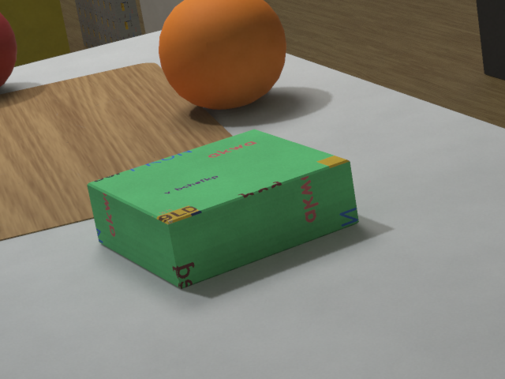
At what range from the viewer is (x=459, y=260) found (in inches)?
21.12

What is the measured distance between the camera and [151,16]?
2.562 meters

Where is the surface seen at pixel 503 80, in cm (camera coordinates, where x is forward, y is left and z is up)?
(319.3, -56.4, 24.5)

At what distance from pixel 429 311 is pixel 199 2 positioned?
31.6 centimetres

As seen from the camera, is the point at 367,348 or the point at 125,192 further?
the point at 125,192

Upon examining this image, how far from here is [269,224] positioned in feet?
1.864

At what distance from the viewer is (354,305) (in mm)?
513

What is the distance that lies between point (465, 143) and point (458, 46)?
115.06 inches

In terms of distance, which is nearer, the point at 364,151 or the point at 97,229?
the point at 97,229

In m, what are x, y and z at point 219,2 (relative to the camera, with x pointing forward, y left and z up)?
(0.761, 0.018, 0.100)

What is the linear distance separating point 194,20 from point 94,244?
0.183 metres

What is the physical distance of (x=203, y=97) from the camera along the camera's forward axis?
76.8 cm

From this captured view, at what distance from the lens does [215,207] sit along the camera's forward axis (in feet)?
1.818

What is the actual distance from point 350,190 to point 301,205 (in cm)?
2.4

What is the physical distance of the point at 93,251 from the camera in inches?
24.05

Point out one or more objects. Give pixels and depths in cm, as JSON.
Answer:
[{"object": "box", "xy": [222, 205], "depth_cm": 55.5}]

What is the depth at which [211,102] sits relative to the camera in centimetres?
77.2

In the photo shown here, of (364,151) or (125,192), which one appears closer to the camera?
(125,192)
